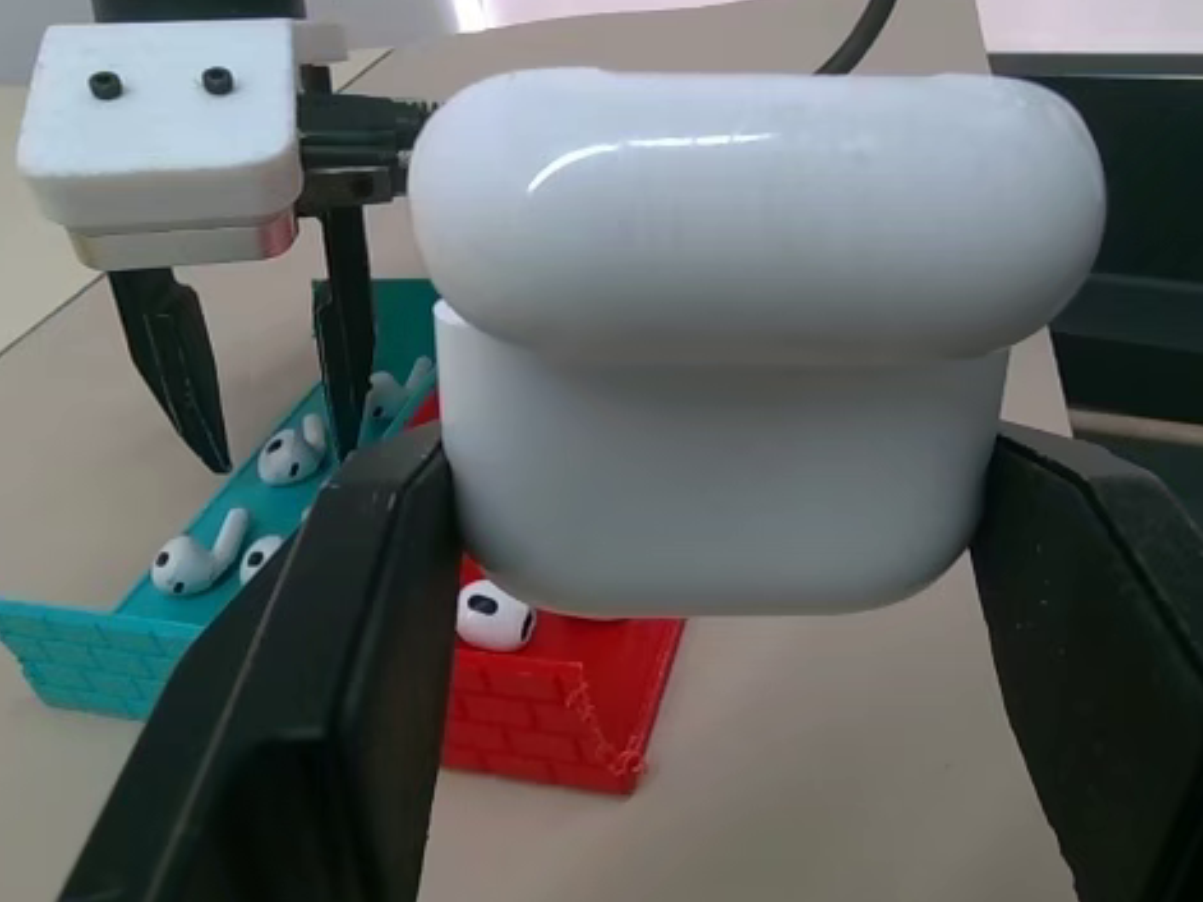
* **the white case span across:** 0.045 meters
